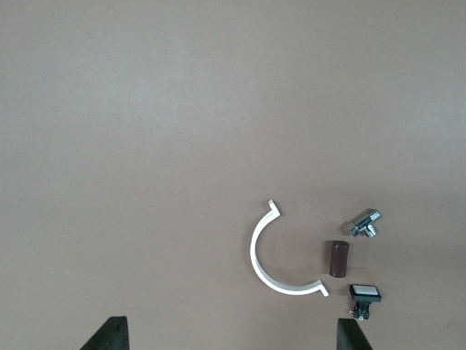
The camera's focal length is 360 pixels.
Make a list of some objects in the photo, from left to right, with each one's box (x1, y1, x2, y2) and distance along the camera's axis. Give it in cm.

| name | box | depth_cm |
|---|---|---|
| white curved plastic part | [250, 200, 329, 297] | 64.3 |
| dark brown cylinder | [330, 241, 350, 278] | 62.1 |
| black plastic part | [349, 284, 382, 320] | 63.5 |

